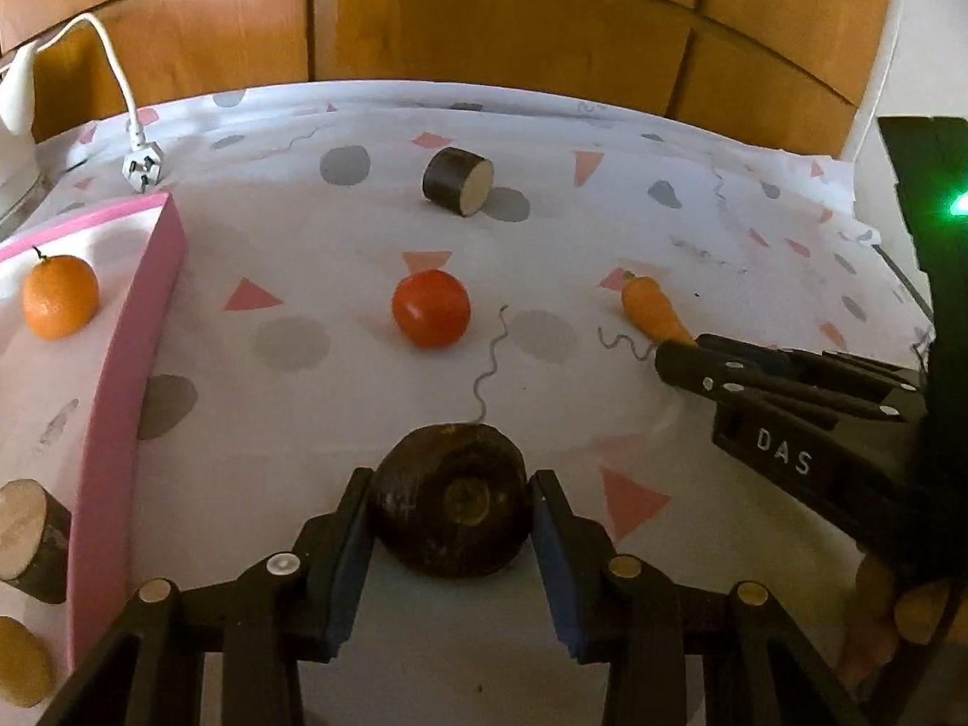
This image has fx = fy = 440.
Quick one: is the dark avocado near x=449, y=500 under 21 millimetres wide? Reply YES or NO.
NO

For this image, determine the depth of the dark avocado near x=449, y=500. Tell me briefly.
The range from the camera to the dark avocado near x=449, y=500 is 10.2 centimetres.

